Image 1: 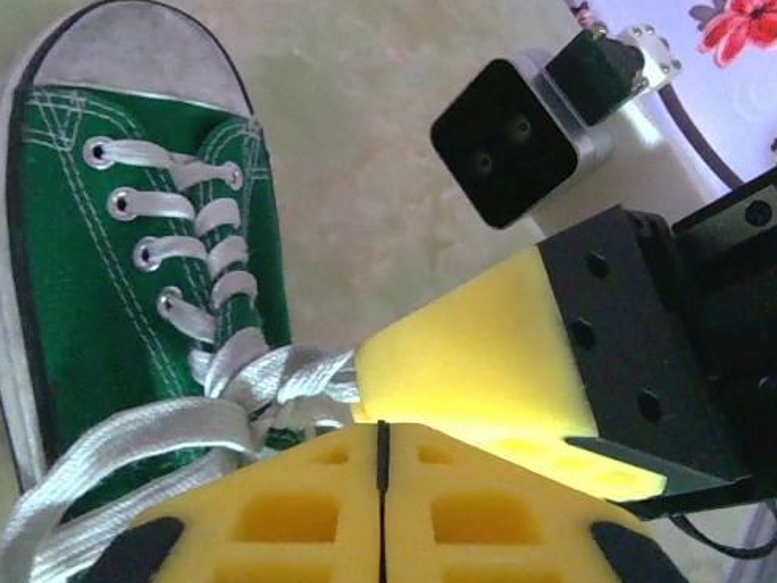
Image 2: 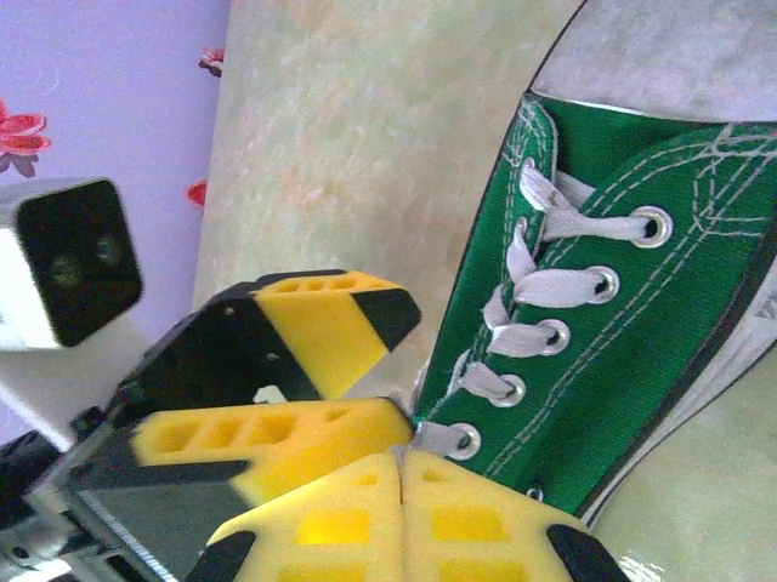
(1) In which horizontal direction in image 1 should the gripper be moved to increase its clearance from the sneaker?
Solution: right
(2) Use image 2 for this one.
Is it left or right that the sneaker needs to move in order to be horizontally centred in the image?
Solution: left
